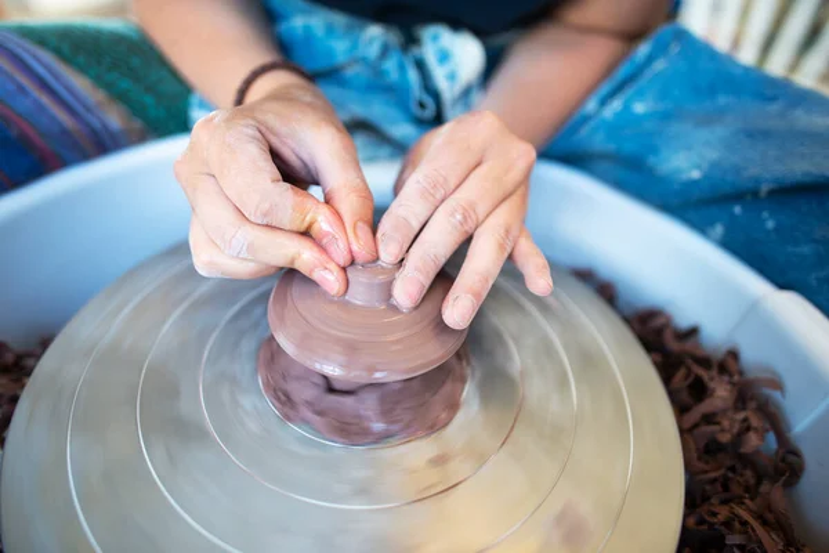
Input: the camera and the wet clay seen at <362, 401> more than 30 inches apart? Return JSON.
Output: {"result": false}
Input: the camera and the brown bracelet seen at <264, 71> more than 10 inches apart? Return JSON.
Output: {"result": true}
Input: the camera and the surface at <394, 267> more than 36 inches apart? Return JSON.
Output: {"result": false}
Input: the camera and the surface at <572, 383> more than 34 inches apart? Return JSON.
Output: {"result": false}
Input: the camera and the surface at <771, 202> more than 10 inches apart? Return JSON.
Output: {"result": true}
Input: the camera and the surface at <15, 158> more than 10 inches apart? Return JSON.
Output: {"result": true}
